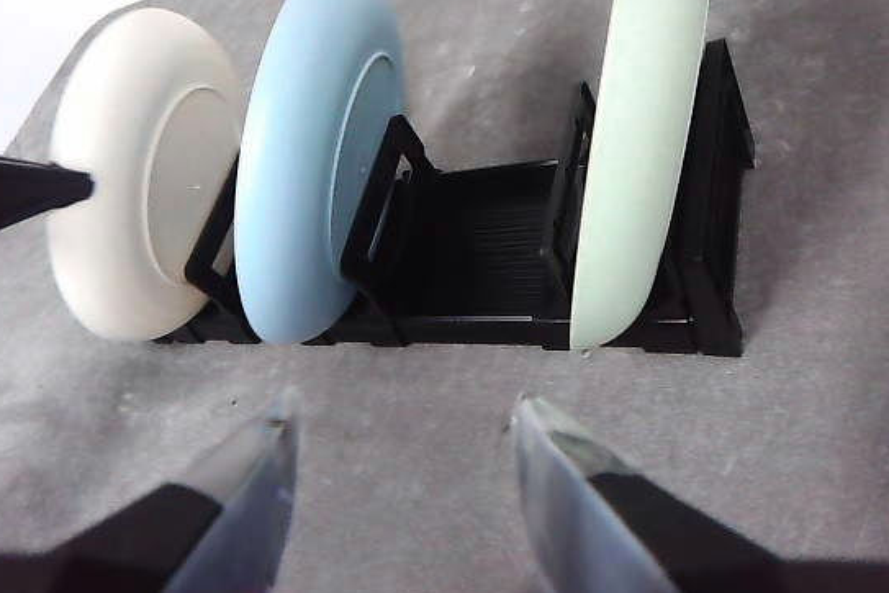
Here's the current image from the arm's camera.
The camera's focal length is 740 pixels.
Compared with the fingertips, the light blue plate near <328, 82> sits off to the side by 3.4 centimetres to the left.
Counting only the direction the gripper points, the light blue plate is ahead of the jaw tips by 20.8 centimetres.
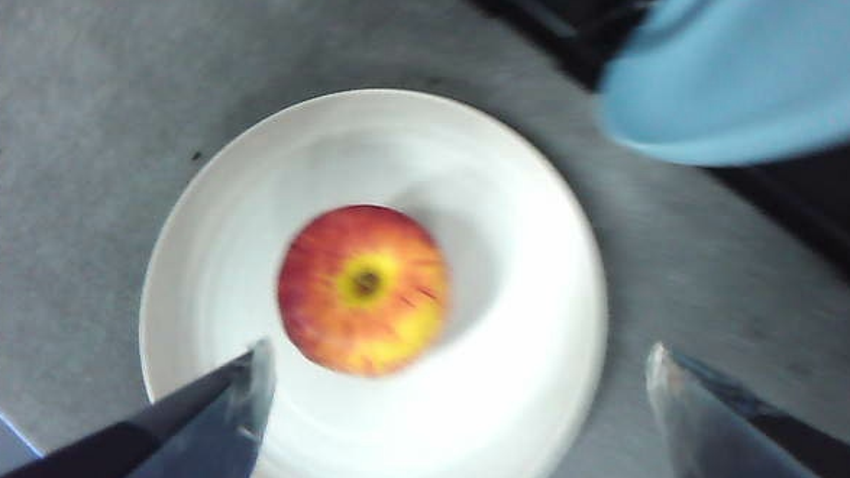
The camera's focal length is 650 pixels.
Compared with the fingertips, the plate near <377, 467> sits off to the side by 3.8 centimetres to the left.
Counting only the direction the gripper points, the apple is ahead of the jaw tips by 10.1 centimetres.
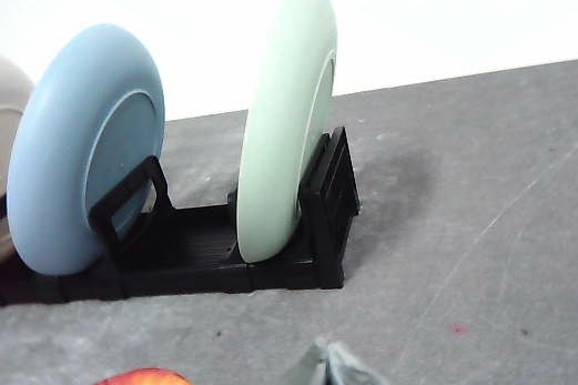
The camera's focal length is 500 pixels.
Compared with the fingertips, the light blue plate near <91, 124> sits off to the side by 15.8 centimetres to the left.
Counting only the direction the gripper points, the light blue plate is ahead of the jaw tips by 23.1 centimetres.
